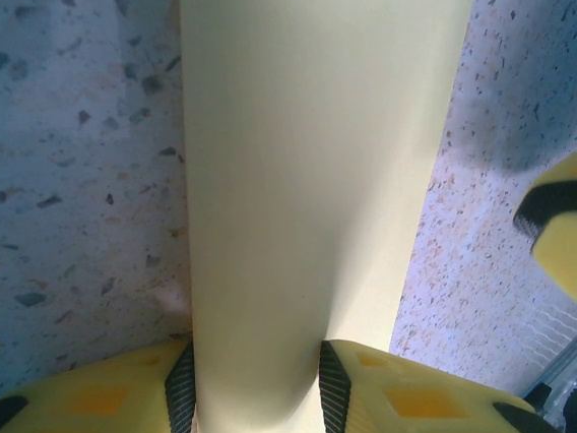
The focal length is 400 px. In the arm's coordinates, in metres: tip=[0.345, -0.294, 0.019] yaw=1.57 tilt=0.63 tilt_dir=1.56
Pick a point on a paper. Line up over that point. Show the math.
Paper: at (323, 150)
Where the gripper would land: (250, 348)
Error right in the picture ≈ 0.021 m
Error up in the picture ≈ 0.045 m
Picture right, in the arm's axes = (cos(yaw), sin(yaw)) = (cos(1.57), sin(1.57)) = (0.001, 1.000)
Picture up, in the arm's axes = (-sin(yaw), cos(yaw)) = (-1.000, 0.001)
Move = error right * picture right + error up * picture up = 0.021 * (0.001, 1.000) + 0.045 * (-1.000, 0.001) = (-0.045, 0.021) m
Goal = tip + move = (0.345, -0.294) + (-0.045, 0.021) = (0.300, -0.273) m
Distance to move = sqrt((-0.045)^2 + 0.021^2) = 0.050 m
Lined up to begin with (within 0.02 m)? 0.050 >= 0.02, so no
